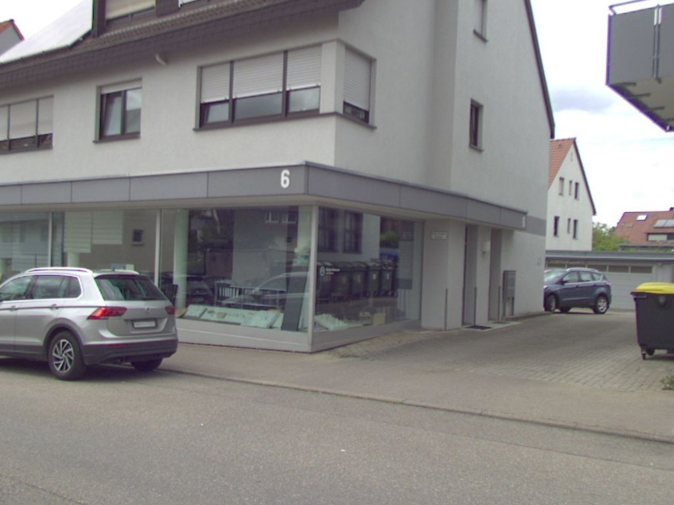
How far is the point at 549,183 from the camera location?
23754 millimetres

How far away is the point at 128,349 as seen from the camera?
914cm

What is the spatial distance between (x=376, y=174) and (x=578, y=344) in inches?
227

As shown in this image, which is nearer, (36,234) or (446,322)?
(446,322)

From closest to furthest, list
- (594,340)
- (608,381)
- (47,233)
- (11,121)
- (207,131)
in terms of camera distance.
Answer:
(608,381) → (207,131) → (594,340) → (47,233) → (11,121)

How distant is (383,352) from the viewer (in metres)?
12.9

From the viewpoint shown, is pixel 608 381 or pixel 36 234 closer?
pixel 608 381

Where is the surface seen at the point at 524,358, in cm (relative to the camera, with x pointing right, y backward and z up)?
(337, -1244, -188)

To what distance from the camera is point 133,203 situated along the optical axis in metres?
14.1

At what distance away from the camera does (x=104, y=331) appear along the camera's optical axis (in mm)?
8917

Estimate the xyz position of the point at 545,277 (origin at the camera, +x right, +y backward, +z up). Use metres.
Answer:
(7.08, -23.58, -0.83)

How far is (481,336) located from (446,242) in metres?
2.28

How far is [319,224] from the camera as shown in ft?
40.3

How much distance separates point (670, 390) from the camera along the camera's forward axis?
350 inches

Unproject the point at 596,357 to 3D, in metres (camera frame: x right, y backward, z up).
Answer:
(4.75, -12.79, -1.90)

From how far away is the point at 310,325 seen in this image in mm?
13124

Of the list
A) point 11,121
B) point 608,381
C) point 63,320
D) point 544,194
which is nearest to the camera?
point 63,320

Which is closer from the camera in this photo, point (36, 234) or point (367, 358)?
point (367, 358)

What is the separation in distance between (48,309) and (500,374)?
22.5ft

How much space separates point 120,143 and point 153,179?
3.23m

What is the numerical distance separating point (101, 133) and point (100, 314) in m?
8.80

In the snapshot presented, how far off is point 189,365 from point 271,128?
17.0 ft

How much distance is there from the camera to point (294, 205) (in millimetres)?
12501
